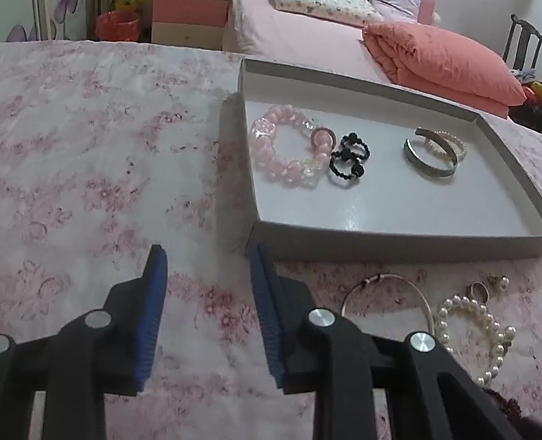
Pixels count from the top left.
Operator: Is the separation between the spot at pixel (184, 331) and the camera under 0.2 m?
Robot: yes
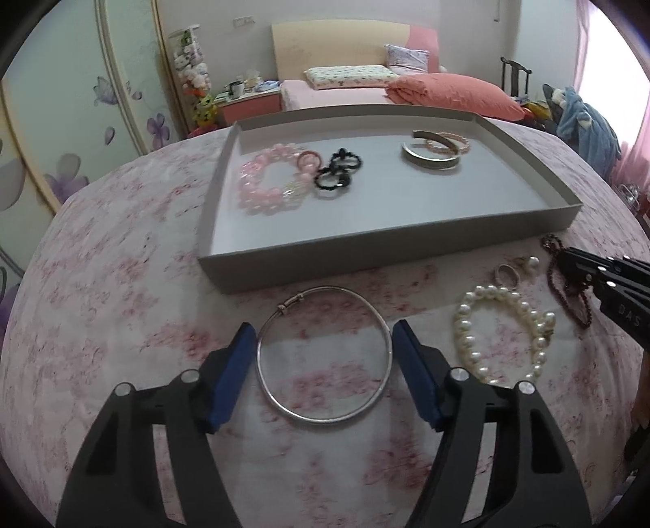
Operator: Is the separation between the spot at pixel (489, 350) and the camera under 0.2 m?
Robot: yes
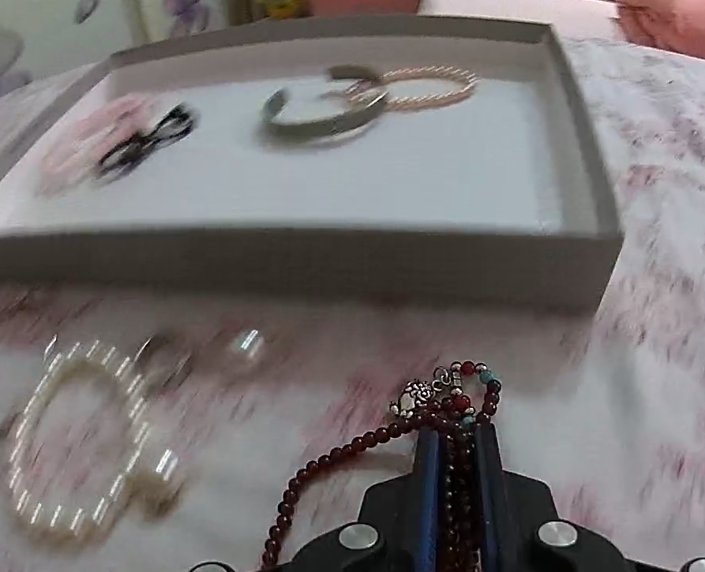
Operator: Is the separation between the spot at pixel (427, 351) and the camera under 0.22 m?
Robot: yes
